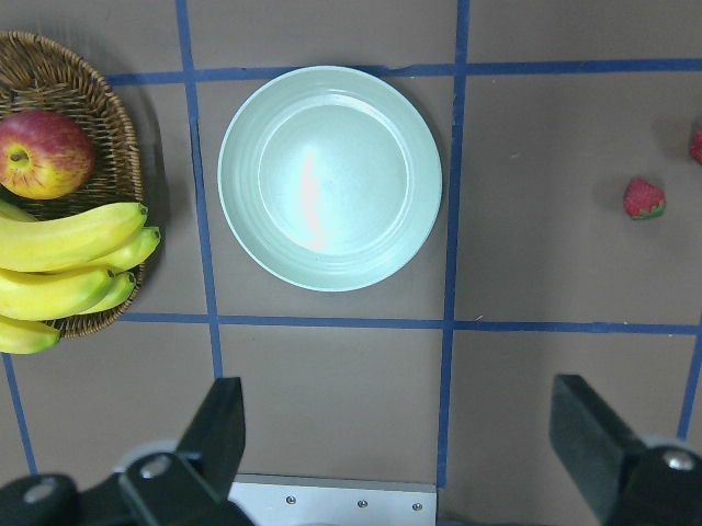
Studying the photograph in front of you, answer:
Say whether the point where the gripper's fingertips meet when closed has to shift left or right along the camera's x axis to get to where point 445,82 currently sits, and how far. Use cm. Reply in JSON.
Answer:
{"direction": "right", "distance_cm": 6.2}

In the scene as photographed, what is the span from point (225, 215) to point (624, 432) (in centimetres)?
40.4

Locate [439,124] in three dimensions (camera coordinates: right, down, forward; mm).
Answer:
(69, -120, 451)

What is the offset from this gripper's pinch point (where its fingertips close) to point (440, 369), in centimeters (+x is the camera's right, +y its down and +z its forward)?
(7.0, 7.2, 36.2)

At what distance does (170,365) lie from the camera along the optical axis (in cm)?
54.9

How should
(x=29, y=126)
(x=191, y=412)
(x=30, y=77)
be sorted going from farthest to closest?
(x=191, y=412), (x=30, y=77), (x=29, y=126)

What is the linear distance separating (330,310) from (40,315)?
25.9 cm

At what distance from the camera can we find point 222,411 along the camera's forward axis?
123mm

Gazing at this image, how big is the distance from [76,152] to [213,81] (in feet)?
0.434

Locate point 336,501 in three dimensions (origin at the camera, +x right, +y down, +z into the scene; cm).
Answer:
(-2.7, 26.7, 56.9)

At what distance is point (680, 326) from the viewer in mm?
485

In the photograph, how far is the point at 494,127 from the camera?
1.469 ft

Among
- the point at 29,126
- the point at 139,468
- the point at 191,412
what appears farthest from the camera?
the point at 191,412

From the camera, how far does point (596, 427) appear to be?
11.6cm

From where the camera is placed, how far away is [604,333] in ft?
1.620

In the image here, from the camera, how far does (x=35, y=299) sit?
0.441 meters

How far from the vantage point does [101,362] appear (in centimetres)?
55.6

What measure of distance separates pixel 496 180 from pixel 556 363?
0.194 meters

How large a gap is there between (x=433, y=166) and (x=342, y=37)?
134mm

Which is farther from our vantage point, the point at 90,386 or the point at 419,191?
the point at 90,386

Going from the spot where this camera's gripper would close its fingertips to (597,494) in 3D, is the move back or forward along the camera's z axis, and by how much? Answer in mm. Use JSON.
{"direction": "back", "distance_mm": 44}

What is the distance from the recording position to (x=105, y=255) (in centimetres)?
44.1

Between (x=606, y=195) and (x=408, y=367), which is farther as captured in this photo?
(x=408, y=367)

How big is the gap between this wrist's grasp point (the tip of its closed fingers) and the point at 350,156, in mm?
330

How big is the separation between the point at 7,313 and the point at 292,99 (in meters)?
0.314

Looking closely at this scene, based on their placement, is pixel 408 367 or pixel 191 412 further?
pixel 191 412

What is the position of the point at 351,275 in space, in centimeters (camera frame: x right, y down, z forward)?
(-0.8, 1.3, 48.3)
